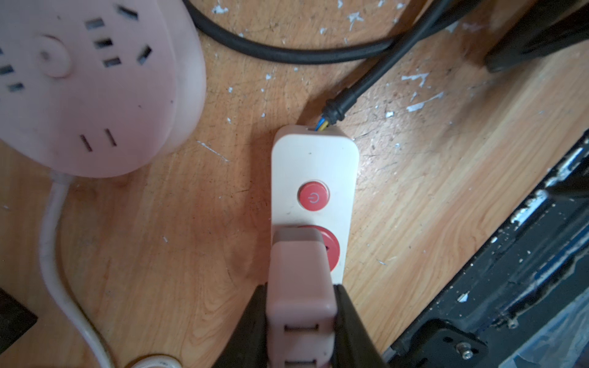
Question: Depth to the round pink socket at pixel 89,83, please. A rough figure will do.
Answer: 88 mm.

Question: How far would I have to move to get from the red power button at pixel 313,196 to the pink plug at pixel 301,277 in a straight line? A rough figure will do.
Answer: 38 mm.

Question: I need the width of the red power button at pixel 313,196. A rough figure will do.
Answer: 15 mm.

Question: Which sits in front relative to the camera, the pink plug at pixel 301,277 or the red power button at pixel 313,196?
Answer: The pink plug.

